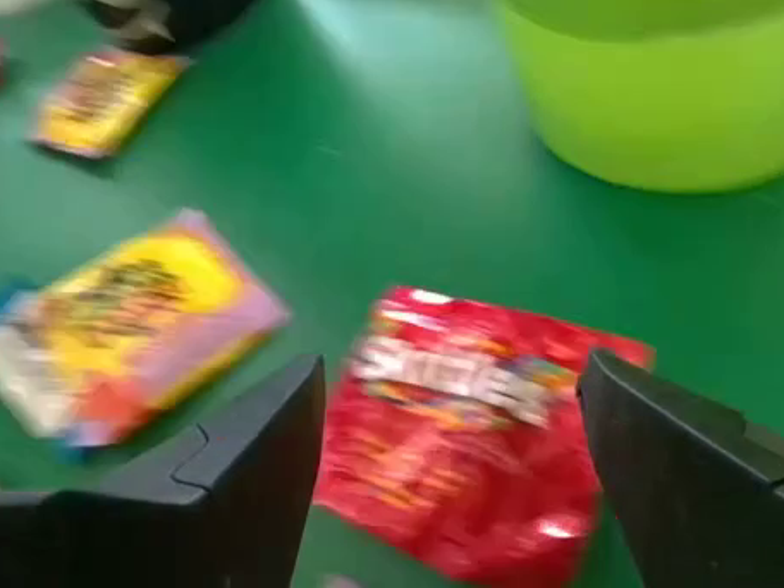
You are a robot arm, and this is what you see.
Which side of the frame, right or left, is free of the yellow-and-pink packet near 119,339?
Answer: right
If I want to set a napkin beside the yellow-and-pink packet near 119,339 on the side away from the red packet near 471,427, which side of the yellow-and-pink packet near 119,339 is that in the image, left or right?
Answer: left
